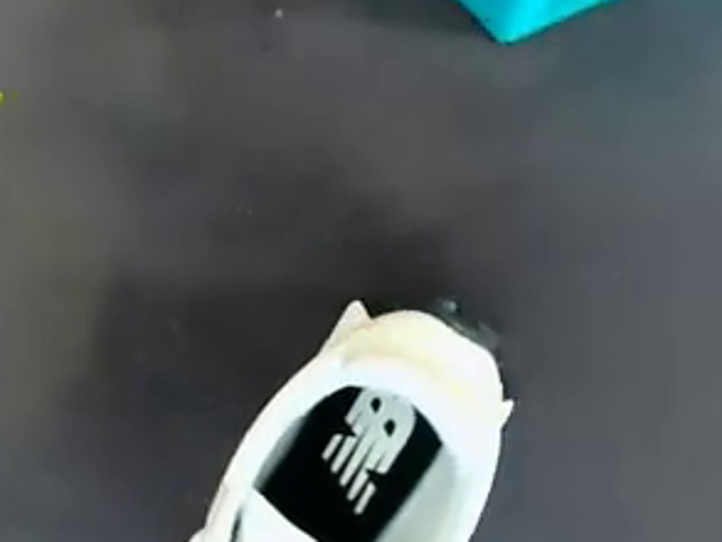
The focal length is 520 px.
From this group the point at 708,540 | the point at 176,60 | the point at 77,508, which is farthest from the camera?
the point at 176,60

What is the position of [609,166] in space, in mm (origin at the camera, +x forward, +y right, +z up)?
(259, 131, 63)

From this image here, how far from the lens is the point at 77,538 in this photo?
0.260 m

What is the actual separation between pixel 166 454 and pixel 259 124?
0.185m

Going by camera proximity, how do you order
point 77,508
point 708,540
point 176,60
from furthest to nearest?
point 176,60 > point 77,508 > point 708,540

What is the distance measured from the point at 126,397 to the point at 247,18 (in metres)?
0.232

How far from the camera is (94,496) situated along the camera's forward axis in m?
0.262

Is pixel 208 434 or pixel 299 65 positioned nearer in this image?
pixel 208 434

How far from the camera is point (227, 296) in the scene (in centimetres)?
26.9

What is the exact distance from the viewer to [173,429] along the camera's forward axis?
262mm

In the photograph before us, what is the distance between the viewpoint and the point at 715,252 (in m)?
0.245

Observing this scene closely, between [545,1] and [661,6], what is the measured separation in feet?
0.343

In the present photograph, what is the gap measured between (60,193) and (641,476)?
38.6cm

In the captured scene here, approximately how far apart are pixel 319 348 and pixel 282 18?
7.89 inches

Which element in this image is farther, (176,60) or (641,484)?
(176,60)

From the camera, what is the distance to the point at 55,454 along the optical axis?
0.269m

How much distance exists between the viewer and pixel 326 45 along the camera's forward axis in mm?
286

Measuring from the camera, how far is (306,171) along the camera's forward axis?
0.900ft

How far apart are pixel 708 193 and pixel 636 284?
77 millimetres

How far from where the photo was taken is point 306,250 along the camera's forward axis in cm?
26.8

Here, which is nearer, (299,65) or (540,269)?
(540,269)

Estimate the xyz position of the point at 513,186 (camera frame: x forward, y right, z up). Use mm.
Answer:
(262, 77, 46)

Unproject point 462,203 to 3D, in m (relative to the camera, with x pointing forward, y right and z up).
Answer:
(0.263, 0.050, 0.036)
